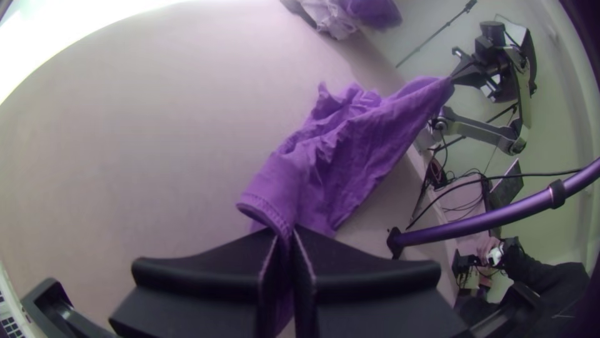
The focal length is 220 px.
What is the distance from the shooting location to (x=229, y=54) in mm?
359

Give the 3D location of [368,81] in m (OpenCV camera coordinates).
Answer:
(0.236, -0.258, 0.538)

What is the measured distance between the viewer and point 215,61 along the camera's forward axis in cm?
34.1

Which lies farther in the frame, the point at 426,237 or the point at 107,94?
the point at 426,237

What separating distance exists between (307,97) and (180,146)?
25.3 cm

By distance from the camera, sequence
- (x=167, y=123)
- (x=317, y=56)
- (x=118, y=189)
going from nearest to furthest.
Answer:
(x=118, y=189)
(x=167, y=123)
(x=317, y=56)

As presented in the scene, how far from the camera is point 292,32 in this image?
0.473m

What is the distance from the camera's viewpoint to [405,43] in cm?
144.7

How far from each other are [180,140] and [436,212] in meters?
0.630

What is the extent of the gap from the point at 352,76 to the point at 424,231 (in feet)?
1.353

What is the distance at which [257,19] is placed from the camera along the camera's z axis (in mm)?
437

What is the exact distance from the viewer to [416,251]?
1.318ft

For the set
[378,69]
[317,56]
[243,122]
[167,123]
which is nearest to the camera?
[167,123]

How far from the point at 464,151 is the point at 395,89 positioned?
159.8cm

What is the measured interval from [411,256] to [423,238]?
0.113 m

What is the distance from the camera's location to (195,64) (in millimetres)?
320

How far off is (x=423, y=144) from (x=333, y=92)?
0.320 m

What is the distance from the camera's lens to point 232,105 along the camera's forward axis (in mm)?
324

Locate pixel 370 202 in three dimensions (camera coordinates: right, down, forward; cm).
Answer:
(16.2, 5.5, 38.0)

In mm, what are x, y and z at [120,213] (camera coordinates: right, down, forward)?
(-202, 49, 207)

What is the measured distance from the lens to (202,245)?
0.241 meters

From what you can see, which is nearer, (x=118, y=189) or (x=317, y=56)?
(x=118, y=189)
